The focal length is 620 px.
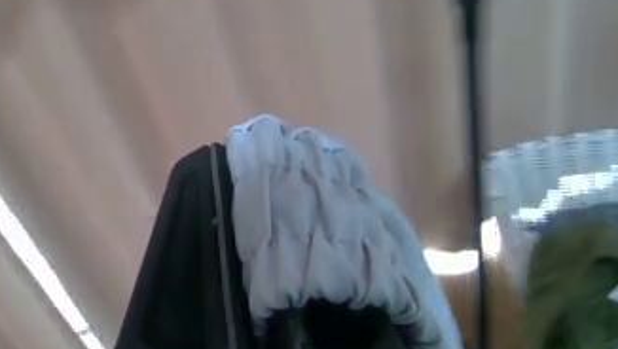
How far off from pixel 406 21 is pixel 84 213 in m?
0.58

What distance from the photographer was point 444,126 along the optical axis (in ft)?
3.79

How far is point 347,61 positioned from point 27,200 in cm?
52.8

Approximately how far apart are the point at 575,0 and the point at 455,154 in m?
0.32

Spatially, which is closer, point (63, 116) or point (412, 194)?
point (63, 116)

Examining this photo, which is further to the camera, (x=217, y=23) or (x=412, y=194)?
(x=412, y=194)

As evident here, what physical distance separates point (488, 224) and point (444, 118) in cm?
27.9

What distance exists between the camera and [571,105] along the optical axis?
1296 mm

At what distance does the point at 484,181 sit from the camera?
2.876 ft

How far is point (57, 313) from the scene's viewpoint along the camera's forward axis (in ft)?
3.18

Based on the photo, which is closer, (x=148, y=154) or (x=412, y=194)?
(x=148, y=154)

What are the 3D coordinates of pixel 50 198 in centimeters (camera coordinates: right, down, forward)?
(-37.9, 3.5, 85.2)

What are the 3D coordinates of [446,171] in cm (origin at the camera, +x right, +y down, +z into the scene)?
(24.8, -0.3, 122.0)

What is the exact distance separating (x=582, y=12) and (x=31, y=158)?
0.96 m

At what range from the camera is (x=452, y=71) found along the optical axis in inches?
43.15

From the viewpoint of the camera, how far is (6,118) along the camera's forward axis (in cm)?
76.6

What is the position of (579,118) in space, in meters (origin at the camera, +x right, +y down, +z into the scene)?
(0.517, -0.107, 1.326)

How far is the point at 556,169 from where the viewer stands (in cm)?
101.8

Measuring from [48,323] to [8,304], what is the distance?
76 millimetres

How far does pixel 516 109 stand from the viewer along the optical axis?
4.030ft

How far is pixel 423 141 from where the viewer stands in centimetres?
114.9
